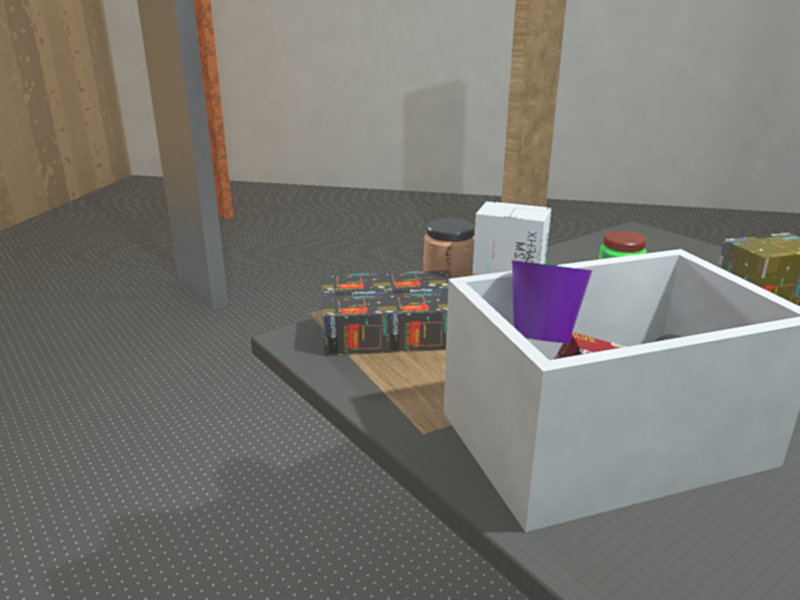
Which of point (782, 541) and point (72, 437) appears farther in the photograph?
point (72, 437)

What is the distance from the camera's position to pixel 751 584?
0.548 m

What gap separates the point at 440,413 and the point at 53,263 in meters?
2.922

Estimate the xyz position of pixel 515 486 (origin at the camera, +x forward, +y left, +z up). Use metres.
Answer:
(0.608, -0.107, -0.172)

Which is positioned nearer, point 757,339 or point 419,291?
point 757,339

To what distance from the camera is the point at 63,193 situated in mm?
4022

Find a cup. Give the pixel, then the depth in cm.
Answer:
[547,300], 65.0 cm

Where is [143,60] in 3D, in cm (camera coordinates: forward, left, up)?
(433.6, 169.0, 157.8)

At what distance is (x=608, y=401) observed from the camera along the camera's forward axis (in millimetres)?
567

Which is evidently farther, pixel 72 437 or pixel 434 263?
pixel 72 437

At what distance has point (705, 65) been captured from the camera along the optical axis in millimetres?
3712

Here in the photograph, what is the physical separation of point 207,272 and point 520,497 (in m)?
2.196

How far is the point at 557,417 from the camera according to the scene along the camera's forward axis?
0.555 metres

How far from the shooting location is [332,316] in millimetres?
870

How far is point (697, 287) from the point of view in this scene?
75.2 cm

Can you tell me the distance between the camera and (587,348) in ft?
2.199

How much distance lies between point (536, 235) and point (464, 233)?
13.3 cm

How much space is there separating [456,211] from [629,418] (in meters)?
3.405
